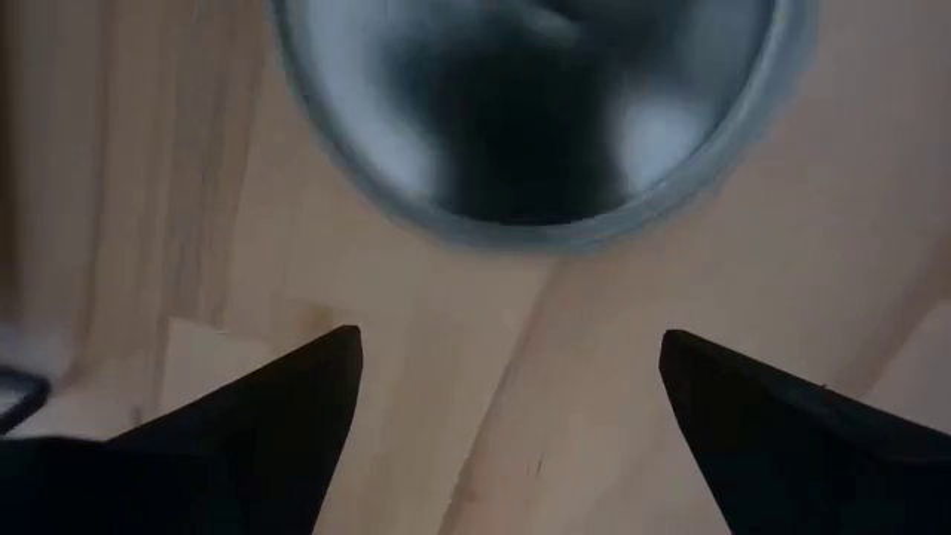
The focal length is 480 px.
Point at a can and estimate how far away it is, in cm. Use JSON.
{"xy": [543, 103], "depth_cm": 15.6}
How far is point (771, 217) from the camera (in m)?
0.167
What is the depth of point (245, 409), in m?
0.066
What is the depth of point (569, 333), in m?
0.187
